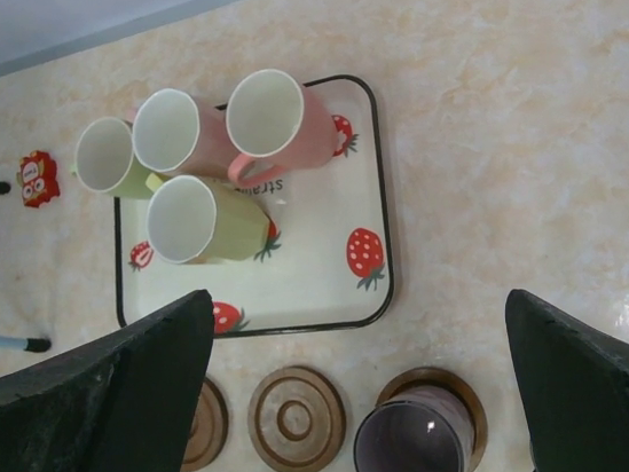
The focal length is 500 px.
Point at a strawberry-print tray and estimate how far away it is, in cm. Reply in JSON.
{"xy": [313, 285], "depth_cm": 53.0}
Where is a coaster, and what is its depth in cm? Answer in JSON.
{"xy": [296, 411], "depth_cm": 51.7}
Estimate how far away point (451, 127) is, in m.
0.50
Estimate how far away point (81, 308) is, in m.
0.64
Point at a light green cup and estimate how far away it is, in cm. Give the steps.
Location: (110, 173)
Edge pixels: (113, 117), (113, 196)
Size in the image = 196 − 117 = 79 px
Real size ≈ 8.5 cm
Distance = focal length × real size ÷ size in the image = 500 × 8.5 ÷ 79 = 53.8 cm
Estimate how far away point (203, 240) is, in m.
0.46
